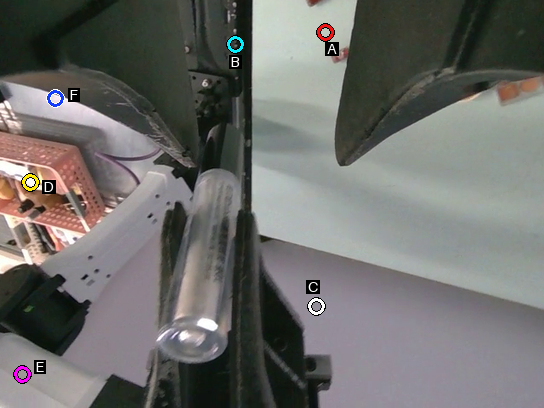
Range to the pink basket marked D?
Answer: 787 millimeters
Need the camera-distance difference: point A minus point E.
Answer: 156 millimeters
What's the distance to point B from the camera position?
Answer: 500 millimeters
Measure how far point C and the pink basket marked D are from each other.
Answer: 673 millimeters
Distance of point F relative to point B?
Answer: 396 millimeters
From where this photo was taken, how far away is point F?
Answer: 672 millimeters
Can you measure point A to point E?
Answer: 475 millimeters
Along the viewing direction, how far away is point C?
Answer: 731 millimeters
